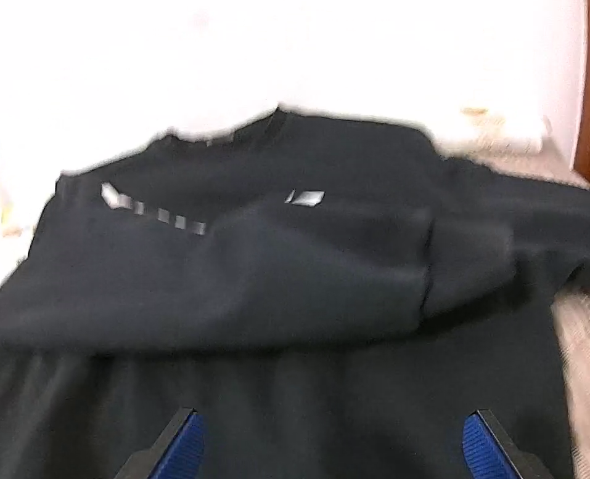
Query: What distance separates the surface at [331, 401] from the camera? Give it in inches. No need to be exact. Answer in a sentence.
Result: Along the camera's viewing axis, the surface at [331, 401] is 7 inches out.
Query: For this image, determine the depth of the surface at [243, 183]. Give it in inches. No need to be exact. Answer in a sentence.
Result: The surface at [243, 183] appears at a camera distance of 17 inches.
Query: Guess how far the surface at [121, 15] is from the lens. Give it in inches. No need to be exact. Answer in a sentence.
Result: In this image, the depth of the surface at [121, 15] is roughly 18 inches.
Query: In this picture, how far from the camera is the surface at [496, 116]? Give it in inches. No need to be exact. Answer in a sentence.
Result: In this image, the depth of the surface at [496, 116] is roughly 18 inches.
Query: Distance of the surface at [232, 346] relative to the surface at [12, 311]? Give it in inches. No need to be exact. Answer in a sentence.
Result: A straight line from the surface at [12, 311] to the surface at [232, 346] would be 10 inches long.
